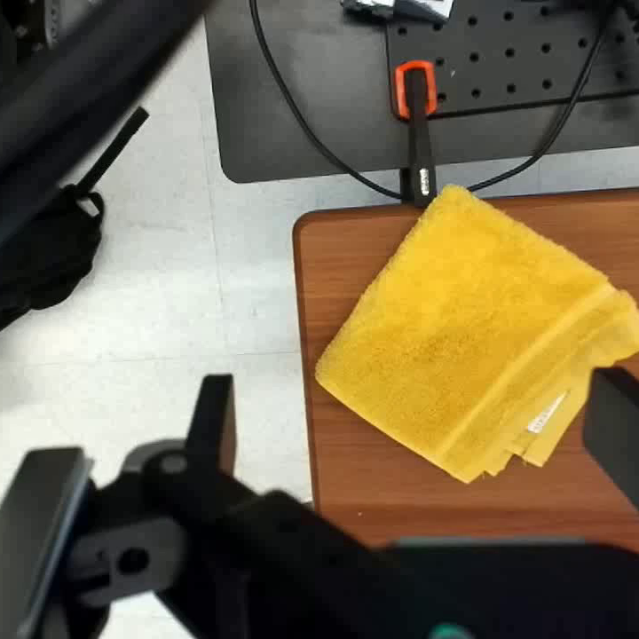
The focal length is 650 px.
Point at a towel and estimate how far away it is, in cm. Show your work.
Location: (461, 327)
Endpoints: (411, 450), (560, 245)
Apparent size = sqrt((560 - 411)^2 + (450 - 245)^2) = 253 px
Real size ≈ 17.8 cm
Depth = focal length * real size / apparent size = 650 * 17.8 / 253 = 45.7 cm
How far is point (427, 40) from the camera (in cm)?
50.5
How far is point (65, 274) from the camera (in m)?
1.361
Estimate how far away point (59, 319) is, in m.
1.463
